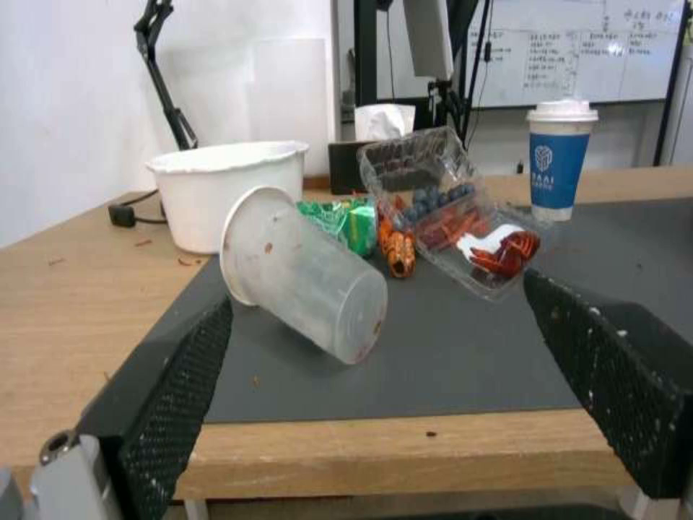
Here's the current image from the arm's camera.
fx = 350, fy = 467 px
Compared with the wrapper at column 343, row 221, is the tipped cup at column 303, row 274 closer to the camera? Yes
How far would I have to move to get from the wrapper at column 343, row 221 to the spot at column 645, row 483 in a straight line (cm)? Approx. 35.4 cm
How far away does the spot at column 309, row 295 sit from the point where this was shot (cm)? Approx. 25.8 cm
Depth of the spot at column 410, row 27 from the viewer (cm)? Approx. 147.8 cm
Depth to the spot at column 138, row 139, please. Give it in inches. Approx. 31.6 in
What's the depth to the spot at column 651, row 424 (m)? Approx. 0.068 m
